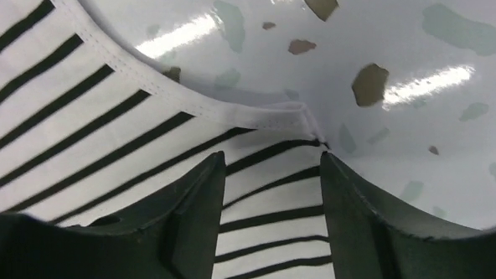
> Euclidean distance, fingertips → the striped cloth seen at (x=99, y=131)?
~95 millimeters
